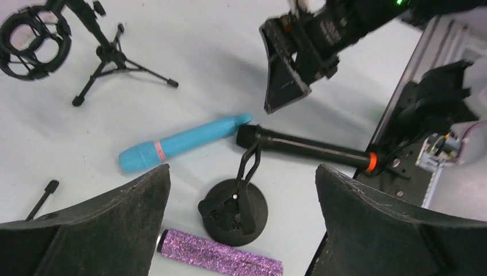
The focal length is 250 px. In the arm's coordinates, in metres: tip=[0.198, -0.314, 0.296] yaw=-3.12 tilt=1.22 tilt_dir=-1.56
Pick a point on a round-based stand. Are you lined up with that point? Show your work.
Round-based stand: pixel (232, 238)
Where the gripper would land if lowered vertically: (240, 207)
Offset right in the image ≈ -0.013 m
Offset up in the image ≈ -0.048 m
Image right, in the arm's axes = (cos(yaw), sin(yaw)) = (cos(-3.12), sin(-3.12)) = (-1.000, -0.022)
Image up, in the arm's axes = (-sin(yaw), cos(yaw)) = (0.022, -1.000)
Move = offset right × image right + offset up × image up = -0.013 × (-1.000, -0.022) + (-0.048) × (0.022, -1.000) = (0.012, 0.048) m
Goal = tip + move = (0.198, -0.314) + (0.012, 0.048) = (0.210, -0.266) m
Distance to move = √(0.012² + 0.048²) = 0.049 m
Lined up (within 0.02 m)? 0.049 ≥ 0.02, so no
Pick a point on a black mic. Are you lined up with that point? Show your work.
Black mic: pixel (278, 142)
Where the gripper would land if lowered vertically: (240, 207)
Offset right in the image ≈ 0.063 m
Offset up in the image ≈ 0.104 m
Image right, in the arm's axes = (cos(yaw), sin(yaw)) = (cos(-3.12), sin(-3.12)) = (-1.000, -0.022)
Image up, in the arm's axes = (-sin(yaw), cos(yaw)) = (0.022, -1.000)
Move = offset right × image right + offset up × image up = 0.063 × (-1.000, -0.022) + 0.104 × (0.022, -1.000) = (-0.061, -0.105) m
Goal = tip + move = (0.198, -0.314) + (-0.061, -0.105) = (0.137, -0.419) m
Distance to move = √((-0.061)² + (-0.105)²) = 0.121 m
Lined up (within 0.02 m)? 0.121 ≥ 0.02, so no
